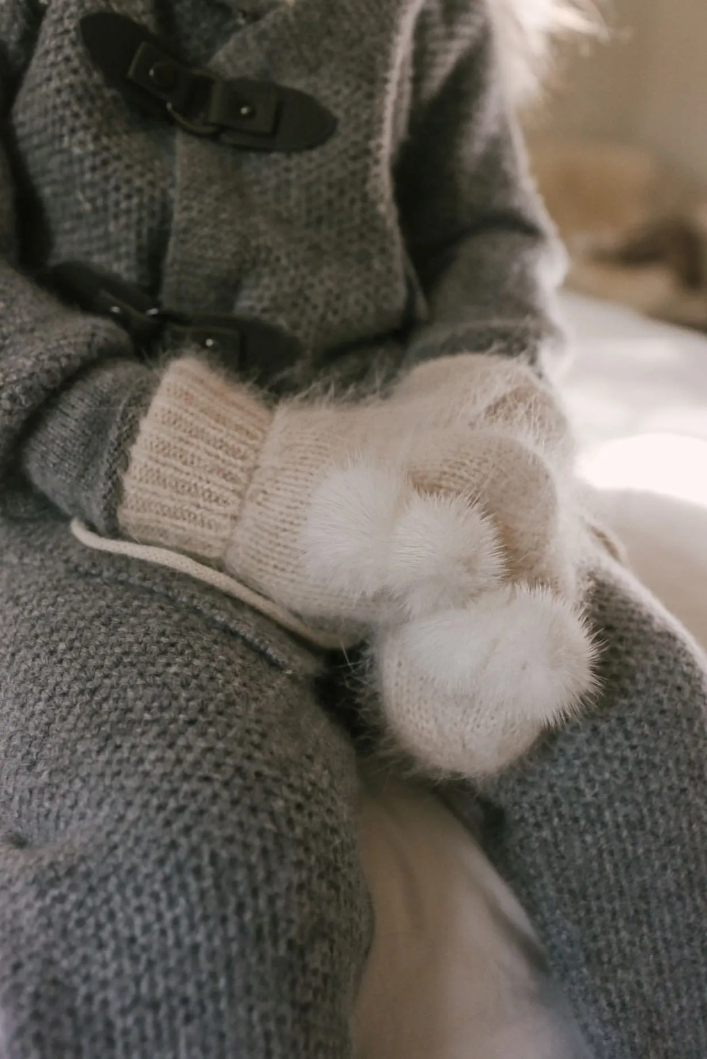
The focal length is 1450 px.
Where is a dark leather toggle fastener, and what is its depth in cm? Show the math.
Position in the image: (175, 327)
Edge pixels: (40, 274), (291, 363)
Apparent size = sqrt((291 - 40)^2 + (363 - 274)^2) = 266 px
True size: about 9.2 cm
Distance from the camera = focal length * true size / apparent size = 1450 * 9.2 / 266 = 50.2 cm
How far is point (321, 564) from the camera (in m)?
0.41
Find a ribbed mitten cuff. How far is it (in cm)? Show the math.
Position in the image: (192, 461)
Edge pixels: (168, 545), (217, 374)
Apparent size = sqrt((217 - 168)^2 + (545 - 374)^2) = 178 px
True size: about 5.4 cm
Distance from the camera = focal length * true size / apparent size = 1450 * 5.4 / 178 = 44.0 cm
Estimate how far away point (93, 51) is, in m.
0.47
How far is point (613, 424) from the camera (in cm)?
65.5
